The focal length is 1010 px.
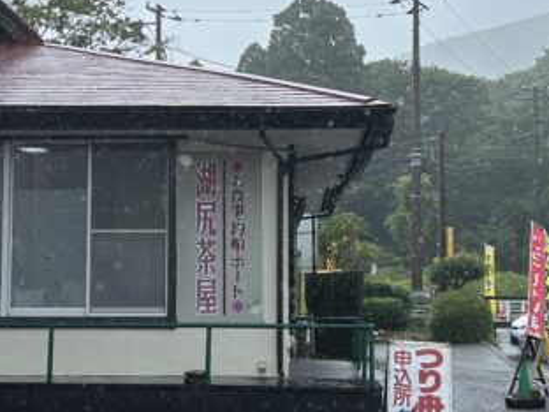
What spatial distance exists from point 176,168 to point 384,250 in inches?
2238

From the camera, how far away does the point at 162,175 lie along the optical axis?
1054cm

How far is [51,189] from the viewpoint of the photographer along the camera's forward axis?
10.5 meters

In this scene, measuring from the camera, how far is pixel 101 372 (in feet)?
33.1

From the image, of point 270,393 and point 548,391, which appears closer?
point 270,393

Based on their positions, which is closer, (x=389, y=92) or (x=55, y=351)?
(x=55, y=351)

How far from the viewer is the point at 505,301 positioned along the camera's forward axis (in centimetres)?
3248

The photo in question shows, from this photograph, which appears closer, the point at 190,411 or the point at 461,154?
the point at 190,411

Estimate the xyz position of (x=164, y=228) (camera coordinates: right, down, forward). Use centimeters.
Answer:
(-114, 23, 1047)

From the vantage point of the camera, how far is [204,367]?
10.00 m

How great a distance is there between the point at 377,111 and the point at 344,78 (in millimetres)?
58446

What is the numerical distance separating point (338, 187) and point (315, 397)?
24.8 ft

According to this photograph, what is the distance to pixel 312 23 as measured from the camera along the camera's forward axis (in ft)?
225

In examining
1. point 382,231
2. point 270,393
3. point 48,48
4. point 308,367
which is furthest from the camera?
point 382,231

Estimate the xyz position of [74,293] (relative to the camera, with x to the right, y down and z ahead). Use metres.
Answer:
(-2.05, 0.90, 10.33)

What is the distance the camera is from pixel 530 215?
6664 centimetres

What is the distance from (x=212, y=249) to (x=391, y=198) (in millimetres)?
61519

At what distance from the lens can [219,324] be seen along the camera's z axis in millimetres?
9389

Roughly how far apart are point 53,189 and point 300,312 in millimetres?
9945

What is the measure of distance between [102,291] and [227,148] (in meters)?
2.02

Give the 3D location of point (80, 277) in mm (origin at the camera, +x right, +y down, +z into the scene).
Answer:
(-2005, 735, 10354)

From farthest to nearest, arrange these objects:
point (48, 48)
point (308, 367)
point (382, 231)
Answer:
point (382, 231)
point (48, 48)
point (308, 367)

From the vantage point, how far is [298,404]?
9.34 metres
